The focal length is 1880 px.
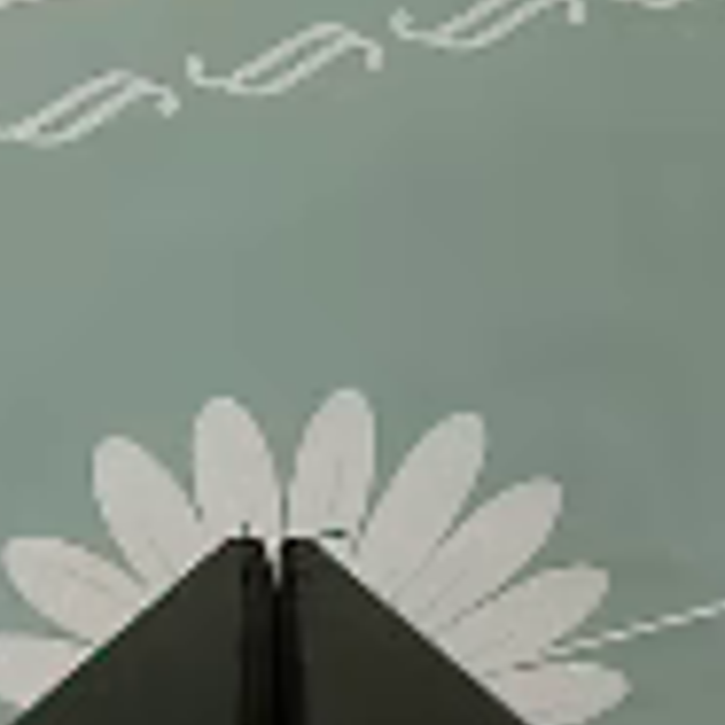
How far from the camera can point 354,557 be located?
12.80 inches

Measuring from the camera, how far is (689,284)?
1.070 ft

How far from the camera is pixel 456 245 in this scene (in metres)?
0.314

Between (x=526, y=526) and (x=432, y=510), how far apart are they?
18 mm

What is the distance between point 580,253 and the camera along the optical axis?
0.320 m

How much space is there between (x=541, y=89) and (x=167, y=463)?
0.088 meters

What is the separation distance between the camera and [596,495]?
33.3cm

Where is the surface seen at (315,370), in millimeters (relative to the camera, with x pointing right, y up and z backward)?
(-8, -1, -315)

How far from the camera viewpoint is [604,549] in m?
0.336

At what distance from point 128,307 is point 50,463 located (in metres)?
0.029

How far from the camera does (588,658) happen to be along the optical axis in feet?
1.118

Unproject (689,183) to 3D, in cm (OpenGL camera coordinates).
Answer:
(5.6, 3.1, -32.1)

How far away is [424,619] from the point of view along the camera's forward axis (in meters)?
0.332

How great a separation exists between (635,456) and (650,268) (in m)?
0.034

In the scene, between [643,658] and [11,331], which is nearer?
[11,331]

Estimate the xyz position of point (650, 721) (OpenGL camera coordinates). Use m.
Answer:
(0.053, -0.066, -0.347)

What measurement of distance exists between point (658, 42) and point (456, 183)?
41mm

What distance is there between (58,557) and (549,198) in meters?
0.102

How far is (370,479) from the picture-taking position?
322 mm
